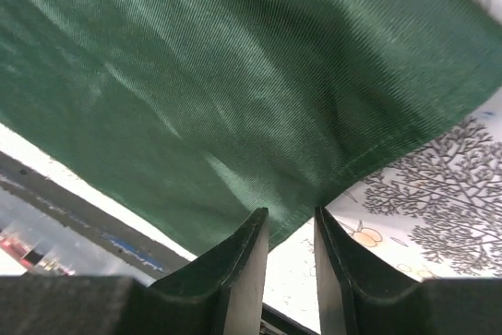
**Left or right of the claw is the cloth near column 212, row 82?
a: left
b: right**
a: left

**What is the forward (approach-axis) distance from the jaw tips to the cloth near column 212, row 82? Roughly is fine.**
2 centimeters

